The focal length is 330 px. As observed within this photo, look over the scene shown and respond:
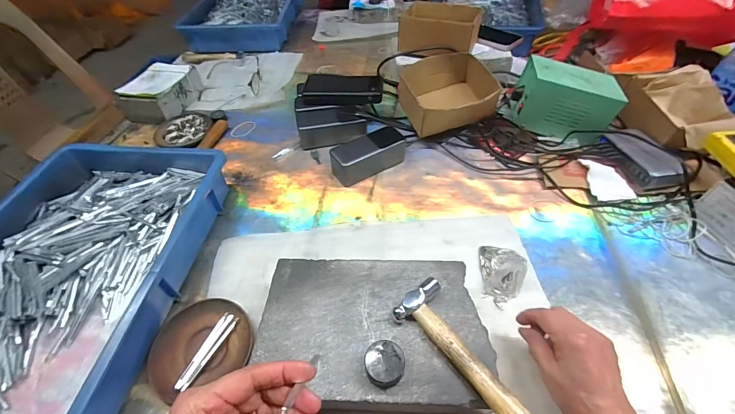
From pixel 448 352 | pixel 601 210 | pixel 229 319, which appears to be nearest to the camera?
pixel 448 352

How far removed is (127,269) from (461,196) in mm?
499

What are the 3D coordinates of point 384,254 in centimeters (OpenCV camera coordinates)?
(2.5, 6.7, 47.3)

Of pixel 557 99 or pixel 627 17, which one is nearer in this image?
pixel 557 99

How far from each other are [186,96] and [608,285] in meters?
0.842

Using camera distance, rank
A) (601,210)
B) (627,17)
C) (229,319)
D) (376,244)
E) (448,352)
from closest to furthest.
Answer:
1. (448,352)
2. (229,319)
3. (376,244)
4. (601,210)
5. (627,17)

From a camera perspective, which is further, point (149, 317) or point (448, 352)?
point (149, 317)

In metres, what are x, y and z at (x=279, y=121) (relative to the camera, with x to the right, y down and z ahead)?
(-0.188, -0.182, 0.706)

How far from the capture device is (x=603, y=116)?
58.1 cm

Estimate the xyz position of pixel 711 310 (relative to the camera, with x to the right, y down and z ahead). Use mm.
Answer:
(439, 132, 422)

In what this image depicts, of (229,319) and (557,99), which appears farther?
(557,99)

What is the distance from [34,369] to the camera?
1.246ft

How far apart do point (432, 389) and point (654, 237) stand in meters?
0.427

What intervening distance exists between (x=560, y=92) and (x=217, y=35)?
32.85 inches

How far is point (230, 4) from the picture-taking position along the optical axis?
3.395 feet

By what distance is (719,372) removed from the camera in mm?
374

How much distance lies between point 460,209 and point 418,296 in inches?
8.62

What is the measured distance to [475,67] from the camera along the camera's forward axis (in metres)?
0.616

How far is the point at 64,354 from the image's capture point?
0.390 meters

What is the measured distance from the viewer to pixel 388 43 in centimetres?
88.3

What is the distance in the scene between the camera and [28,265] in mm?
433

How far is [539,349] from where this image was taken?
32.5cm

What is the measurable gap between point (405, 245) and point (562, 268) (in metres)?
0.216
